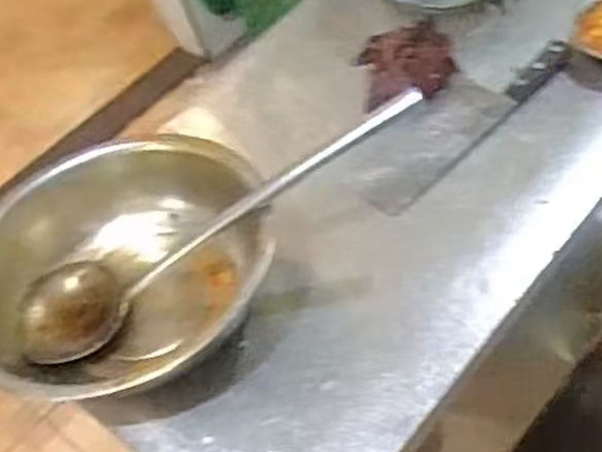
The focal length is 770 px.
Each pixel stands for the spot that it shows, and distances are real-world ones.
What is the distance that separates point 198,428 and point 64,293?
0.240 m

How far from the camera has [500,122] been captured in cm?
98.8

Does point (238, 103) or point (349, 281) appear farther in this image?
point (238, 103)

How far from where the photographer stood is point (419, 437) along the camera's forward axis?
2.594 ft

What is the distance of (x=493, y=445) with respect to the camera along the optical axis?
53.03 inches

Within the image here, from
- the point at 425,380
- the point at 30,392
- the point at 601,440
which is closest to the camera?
the point at 425,380

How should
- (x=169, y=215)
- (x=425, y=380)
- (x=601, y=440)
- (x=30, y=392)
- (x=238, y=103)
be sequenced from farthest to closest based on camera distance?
(x=601, y=440), (x=238, y=103), (x=169, y=215), (x=30, y=392), (x=425, y=380)

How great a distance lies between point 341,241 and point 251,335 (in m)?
0.158

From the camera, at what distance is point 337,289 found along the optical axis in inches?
35.22

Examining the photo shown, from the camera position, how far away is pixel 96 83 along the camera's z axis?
2.866 m

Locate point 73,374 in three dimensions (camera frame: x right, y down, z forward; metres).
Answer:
(-0.244, 0.164, 0.880)

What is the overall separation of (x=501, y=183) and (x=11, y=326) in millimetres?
584

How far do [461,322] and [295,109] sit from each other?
427mm

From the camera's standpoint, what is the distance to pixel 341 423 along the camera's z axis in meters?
0.780

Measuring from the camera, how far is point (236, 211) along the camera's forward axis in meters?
0.847

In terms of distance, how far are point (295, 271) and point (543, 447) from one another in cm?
78.8

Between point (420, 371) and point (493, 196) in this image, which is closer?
point (420, 371)

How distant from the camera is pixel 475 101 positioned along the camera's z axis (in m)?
1.013

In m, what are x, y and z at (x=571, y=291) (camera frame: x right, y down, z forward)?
(0.550, 0.131, 1.517)

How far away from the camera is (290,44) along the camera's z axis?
126.5cm

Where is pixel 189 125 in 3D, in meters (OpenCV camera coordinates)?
(-0.151, -0.138, 1.133)

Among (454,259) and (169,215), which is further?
(169,215)

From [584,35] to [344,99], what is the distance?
1.099ft
